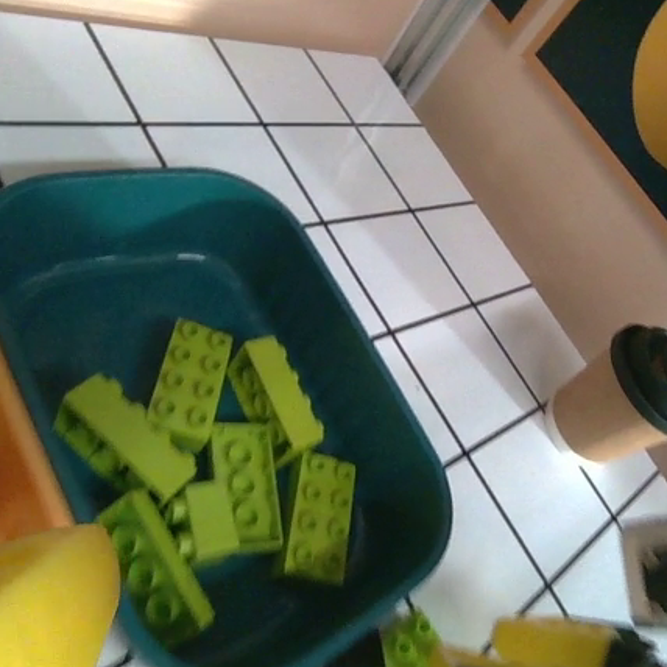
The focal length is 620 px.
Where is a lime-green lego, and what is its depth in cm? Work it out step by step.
Pixel: (167, 594)
Opposite edges: (115, 502), (191, 636)
Apparent size = sqrt((191 - 115)**2 + (636 - 502)**2) = 154 px
Actual size ~ 6.4 cm
Distance from the camera = focal length * actual size / apparent size = 620 * 6.4 / 154 = 25.8 cm
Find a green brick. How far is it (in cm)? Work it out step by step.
Pixel: (240, 444)
Opposite edges: (238, 425), (254, 551)
Apparent size = sqrt((254 - 238)**2 + (551 - 425)**2) = 127 px
Actual size ~ 6.6 cm
Distance from the camera = focal length * actual size / apparent size = 620 * 6.6 / 127 = 32.2 cm
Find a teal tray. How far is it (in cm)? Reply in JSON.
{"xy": [88, 259], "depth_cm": 33.2}
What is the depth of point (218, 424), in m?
0.32
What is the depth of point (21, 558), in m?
0.08
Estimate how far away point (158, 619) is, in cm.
25.4
